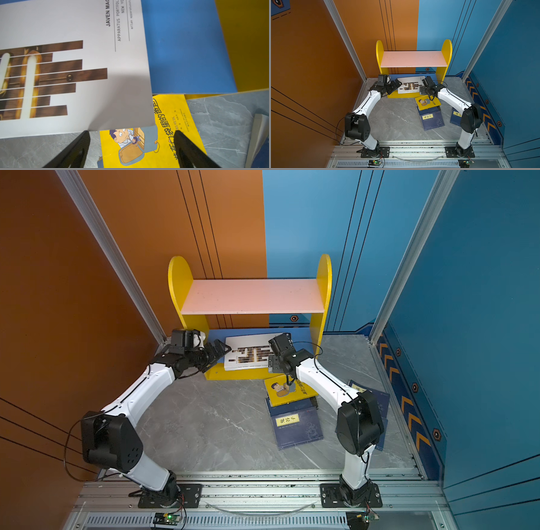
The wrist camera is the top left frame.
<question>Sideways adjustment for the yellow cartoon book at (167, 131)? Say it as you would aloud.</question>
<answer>Right by eight centimetres.</answer>
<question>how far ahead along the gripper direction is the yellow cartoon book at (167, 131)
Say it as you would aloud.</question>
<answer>Eight centimetres.</answer>
